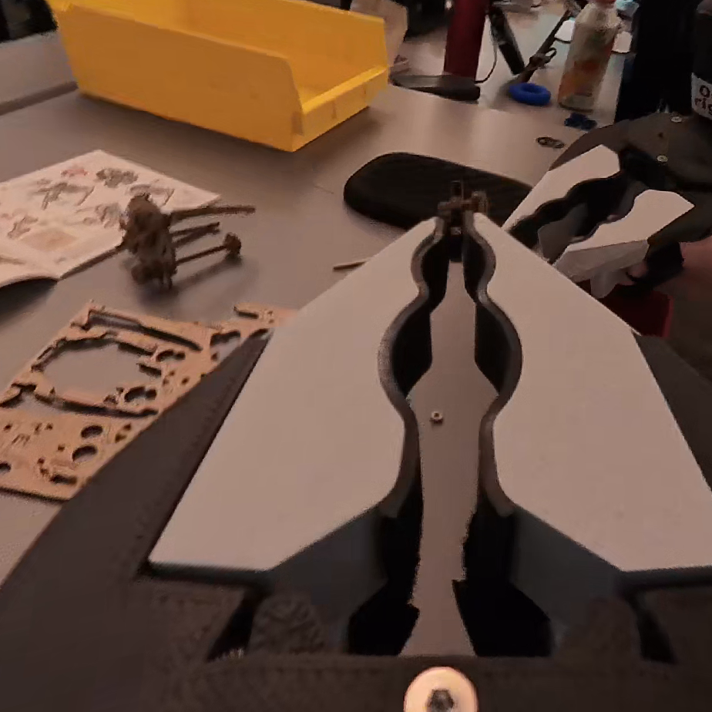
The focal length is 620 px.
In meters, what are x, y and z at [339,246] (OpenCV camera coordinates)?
(-0.008, -0.092, 0.505)

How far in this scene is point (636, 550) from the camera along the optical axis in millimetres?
65

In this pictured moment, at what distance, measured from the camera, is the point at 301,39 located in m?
0.749

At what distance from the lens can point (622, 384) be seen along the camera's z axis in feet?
0.271

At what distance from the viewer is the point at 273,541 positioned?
73 mm

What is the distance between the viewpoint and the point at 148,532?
7.6cm

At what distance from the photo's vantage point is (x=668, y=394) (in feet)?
0.262

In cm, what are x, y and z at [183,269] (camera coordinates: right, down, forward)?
(-11.8, -6.7, 47.2)

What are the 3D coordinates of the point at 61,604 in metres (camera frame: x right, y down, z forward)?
(-0.028, 0.024, 0.071)

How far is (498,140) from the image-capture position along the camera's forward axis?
70.7 cm

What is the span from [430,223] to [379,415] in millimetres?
54

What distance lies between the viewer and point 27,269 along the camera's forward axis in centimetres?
44.1

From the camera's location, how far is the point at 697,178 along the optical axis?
0.307 m
